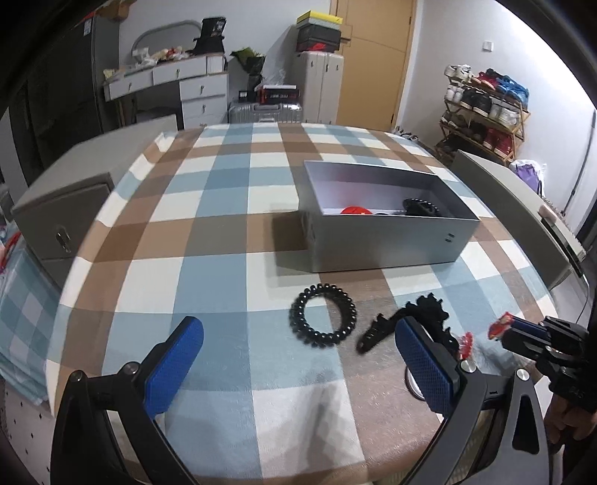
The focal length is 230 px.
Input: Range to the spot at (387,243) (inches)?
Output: 7.4 inches
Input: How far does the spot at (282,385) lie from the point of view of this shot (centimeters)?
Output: 13.5 centimeters
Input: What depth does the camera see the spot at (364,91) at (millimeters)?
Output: 1793 millimeters
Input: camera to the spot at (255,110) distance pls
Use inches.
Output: 47.0 inches
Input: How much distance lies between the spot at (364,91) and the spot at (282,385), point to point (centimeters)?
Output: 247.3 centimeters
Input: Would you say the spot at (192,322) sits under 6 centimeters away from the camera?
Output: no
